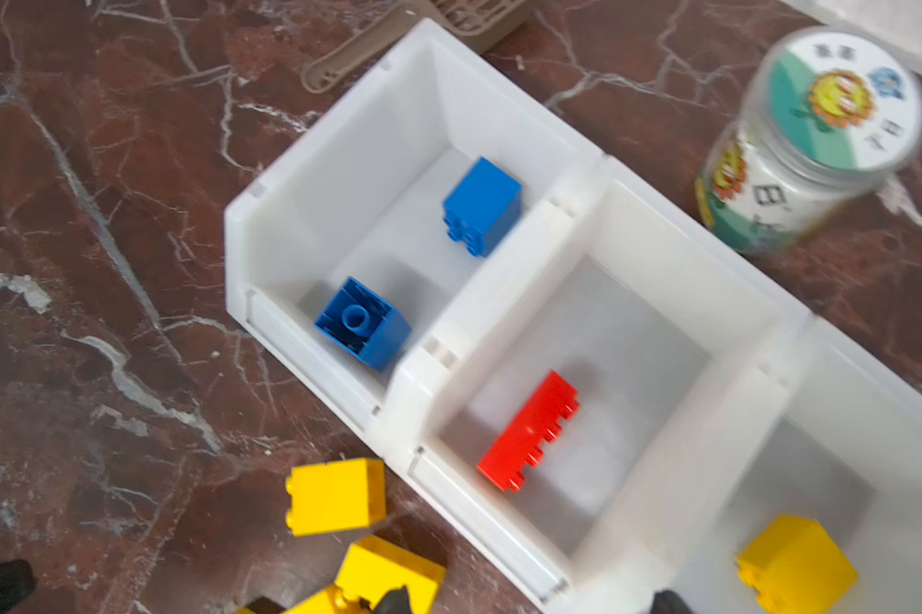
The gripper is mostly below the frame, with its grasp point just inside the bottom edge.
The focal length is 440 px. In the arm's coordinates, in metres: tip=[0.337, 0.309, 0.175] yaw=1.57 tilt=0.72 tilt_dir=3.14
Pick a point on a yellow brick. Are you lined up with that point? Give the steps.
Yellow brick: at (335, 490)
Going straight down, the gripper lands at: (519, 537)
Offset right in the picture ≈ -0.096 m
Offset up in the picture ≈ 0.021 m
Picture right, in the arm's axes = (cos(yaw), sin(yaw)) = (cos(1.57), sin(1.57)) = (0.001, 1.000)
Picture up, in the arm's axes = (-sin(yaw), cos(yaw)) = (-1.000, 0.001)
Move = offset right × picture right + offset up × picture up = -0.096 × (0.001, 1.000) + 0.021 × (-1.000, 0.001) = (-0.021, -0.096) m
New position = tip + move = (0.337, 0.309) + (-0.021, -0.096) = (0.316, 0.213) m
Distance to move = √((-0.021)² + (-0.096)²) = 0.098 m
Lined up (within 0.02 m)? 0.098 ≥ 0.02, so no
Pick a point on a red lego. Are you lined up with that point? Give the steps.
Red lego: at (550, 404)
Going straight down, the gripper lands at: (519, 537)
Offset right in the picture ≈ 0.016 m
Offset up in the picture ≈ 0.062 m
Picture right, in the arm's axes = (cos(yaw), sin(yaw)) = (cos(1.57), sin(1.57)) = (0.001, 1.000)
Picture up, in the arm's axes = (-sin(yaw), cos(yaw)) = (-1.000, 0.001)
Move = offset right × picture right + offset up × picture up = 0.016 × (0.001, 1.000) + 0.062 × (-1.000, 0.001) = (-0.062, 0.016) m
New position = tip + move = (0.337, 0.309) + (-0.062, 0.016) = (0.275, 0.325) m
Distance to move = √((-0.062)² + 0.016²) = 0.064 m
Lined up (within 0.02 m)? 0.064 ≥ 0.02, so no
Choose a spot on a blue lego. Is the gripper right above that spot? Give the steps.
Blue lego: at (360, 320)
Going straight down, the gripper lands at: (519, 537)
Offset right in the picture ≈ -0.088 m
Offset up in the picture ≈ 0.107 m
Picture right, in the arm's axes = (cos(yaw), sin(yaw)) = (cos(1.57), sin(1.57)) = (0.001, 1.000)
Picture up, in the arm's axes = (-sin(yaw), cos(yaw)) = (-1.000, 0.001)
Move = offset right × picture right + offset up × picture up = -0.088 × (0.001, 1.000) + 0.107 × (-1.000, 0.001) = (-0.107, -0.088) m
New position = tip + move = (0.337, 0.309) + (-0.107, -0.088) = (0.230, 0.221) m
Distance to move = √((-0.107)² + (-0.088)²) = 0.139 m
Lined up (within 0.02 m)? 0.139 ≥ 0.02, so no
